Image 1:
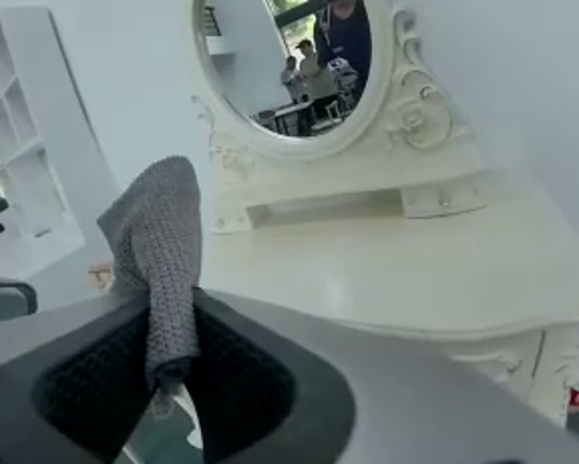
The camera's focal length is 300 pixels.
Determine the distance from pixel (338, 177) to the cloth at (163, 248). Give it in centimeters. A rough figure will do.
66cm
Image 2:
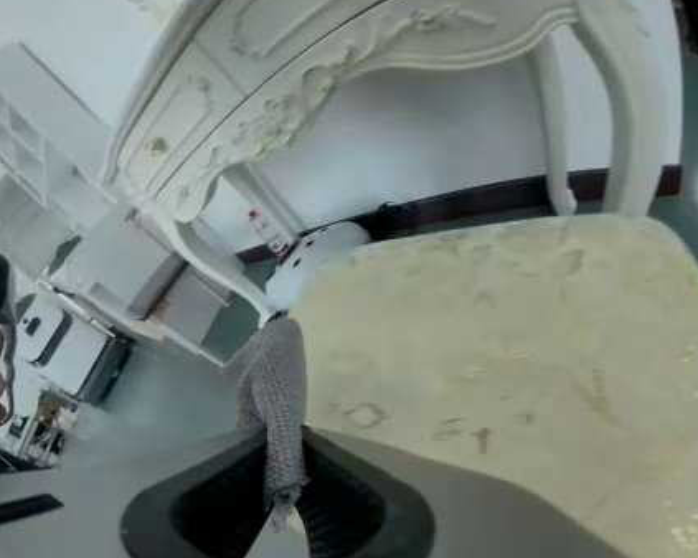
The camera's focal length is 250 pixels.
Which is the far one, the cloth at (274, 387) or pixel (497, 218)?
Pixel (497, 218)
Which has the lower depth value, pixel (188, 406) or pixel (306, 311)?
Pixel (306, 311)
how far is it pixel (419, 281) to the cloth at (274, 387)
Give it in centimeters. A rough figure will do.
13cm
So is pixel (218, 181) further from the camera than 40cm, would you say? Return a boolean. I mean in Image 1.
True
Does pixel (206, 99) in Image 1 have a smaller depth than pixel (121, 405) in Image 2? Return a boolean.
True
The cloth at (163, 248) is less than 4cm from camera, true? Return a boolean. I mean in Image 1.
False
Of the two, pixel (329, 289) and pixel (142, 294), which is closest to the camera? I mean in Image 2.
Pixel (329, 289)
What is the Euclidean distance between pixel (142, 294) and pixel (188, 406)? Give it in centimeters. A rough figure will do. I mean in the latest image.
61cm
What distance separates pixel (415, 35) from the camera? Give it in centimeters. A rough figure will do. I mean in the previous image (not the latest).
56cm
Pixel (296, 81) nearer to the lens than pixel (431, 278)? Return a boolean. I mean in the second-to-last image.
False
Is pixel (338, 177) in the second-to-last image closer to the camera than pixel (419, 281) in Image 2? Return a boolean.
False
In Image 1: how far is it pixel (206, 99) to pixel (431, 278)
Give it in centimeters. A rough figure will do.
67cm
